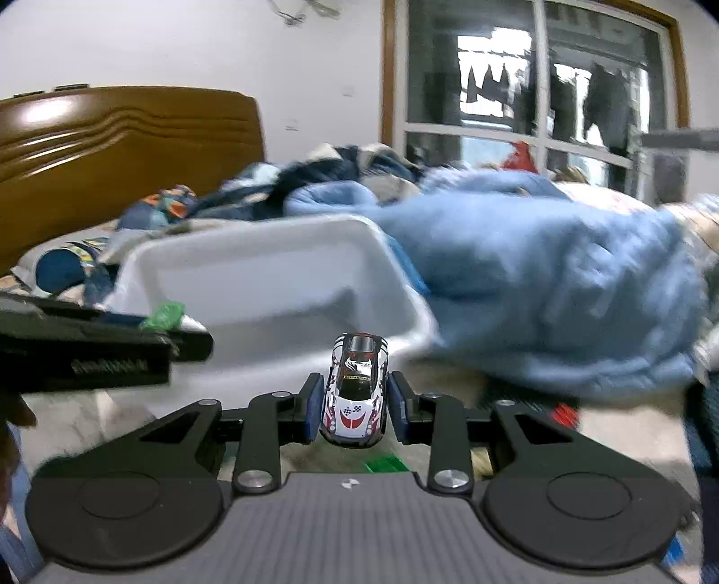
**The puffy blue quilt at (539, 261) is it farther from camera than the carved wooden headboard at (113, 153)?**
Nope

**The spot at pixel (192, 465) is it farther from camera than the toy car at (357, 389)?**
Nope

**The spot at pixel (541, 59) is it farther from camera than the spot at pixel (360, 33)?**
Nope

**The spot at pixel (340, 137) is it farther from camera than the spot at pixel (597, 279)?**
Yep

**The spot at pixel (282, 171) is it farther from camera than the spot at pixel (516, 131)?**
Nope

